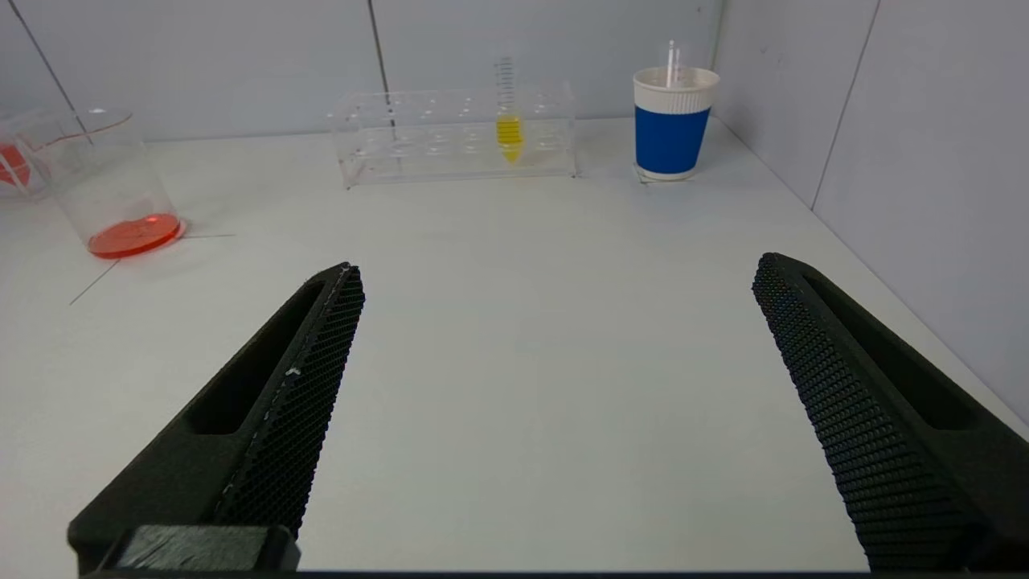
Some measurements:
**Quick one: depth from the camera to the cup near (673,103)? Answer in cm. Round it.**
Maybe 46 centimetres.

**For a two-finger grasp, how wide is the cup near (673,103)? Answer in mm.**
Around 63 millimetres, I'd say.

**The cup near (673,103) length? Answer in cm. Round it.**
Roughly 10 centimetres at its longest.

